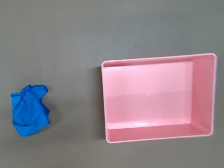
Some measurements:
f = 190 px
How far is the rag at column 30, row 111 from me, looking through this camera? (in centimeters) It's about 60 cm away.
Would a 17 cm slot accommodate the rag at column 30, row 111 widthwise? yes
